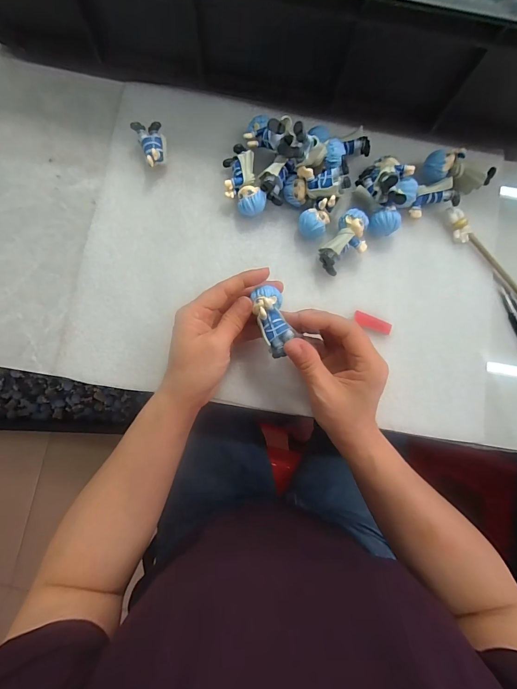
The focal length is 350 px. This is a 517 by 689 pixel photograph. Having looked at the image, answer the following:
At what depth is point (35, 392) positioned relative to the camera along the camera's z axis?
3.221ft

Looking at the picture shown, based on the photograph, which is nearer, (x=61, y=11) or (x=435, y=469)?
(x=61, y=11)

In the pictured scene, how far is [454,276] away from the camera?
1.144 ft

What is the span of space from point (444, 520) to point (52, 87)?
56.7cm

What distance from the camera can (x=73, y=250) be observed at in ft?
1.11

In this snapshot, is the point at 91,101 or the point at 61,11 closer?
the point at 61,11

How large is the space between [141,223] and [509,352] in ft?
1.27

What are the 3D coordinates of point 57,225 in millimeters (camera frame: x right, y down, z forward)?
(-201, -119, 341)

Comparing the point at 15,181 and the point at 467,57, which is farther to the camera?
the point at 15,181

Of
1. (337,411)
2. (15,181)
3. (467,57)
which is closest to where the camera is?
(337,411)

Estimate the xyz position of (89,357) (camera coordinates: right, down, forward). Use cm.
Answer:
(-15.8, 1.2, 31.9)

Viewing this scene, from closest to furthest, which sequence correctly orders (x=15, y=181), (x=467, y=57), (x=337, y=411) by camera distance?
1. (x=337, y=411)
2. (x=467, y=57)
3. (x=15, y=181)

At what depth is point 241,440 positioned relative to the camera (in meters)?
0.53

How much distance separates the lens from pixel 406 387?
0.34m

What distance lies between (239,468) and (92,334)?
0.968 ft

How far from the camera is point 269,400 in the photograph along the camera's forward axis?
1.058 ft

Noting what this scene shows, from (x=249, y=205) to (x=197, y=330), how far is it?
137mm

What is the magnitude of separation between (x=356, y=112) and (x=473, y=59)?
0.10 meters

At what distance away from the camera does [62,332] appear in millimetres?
323

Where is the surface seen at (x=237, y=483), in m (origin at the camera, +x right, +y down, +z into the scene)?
(-0.031, 0.203, 0.499)

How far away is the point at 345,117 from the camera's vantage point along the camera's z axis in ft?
1.20

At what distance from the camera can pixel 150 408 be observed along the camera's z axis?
0.28 metres

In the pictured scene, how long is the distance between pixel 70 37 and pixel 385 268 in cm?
37.7
